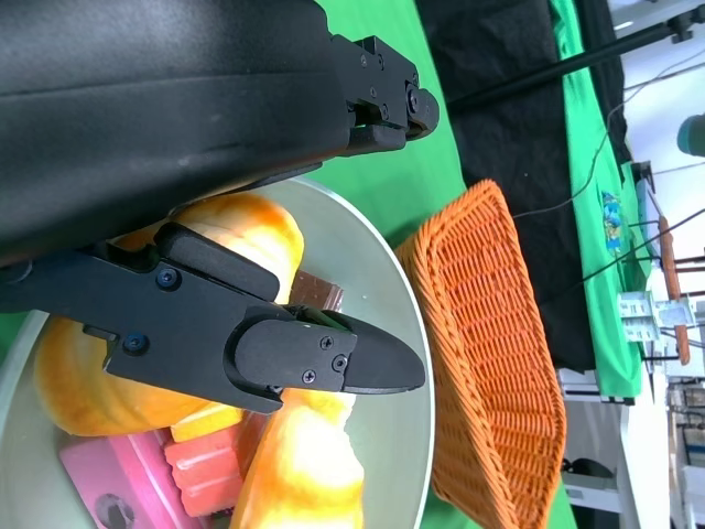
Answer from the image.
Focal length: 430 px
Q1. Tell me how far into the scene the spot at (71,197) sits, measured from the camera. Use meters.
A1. 0.062m

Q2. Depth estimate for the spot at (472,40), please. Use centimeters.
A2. 79.6cm

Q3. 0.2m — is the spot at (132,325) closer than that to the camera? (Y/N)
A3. Y

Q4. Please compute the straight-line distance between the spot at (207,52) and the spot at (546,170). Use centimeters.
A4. 85.0cm

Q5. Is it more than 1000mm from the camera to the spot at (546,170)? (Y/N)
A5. N

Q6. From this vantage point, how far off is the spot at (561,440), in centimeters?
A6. 44.6cm

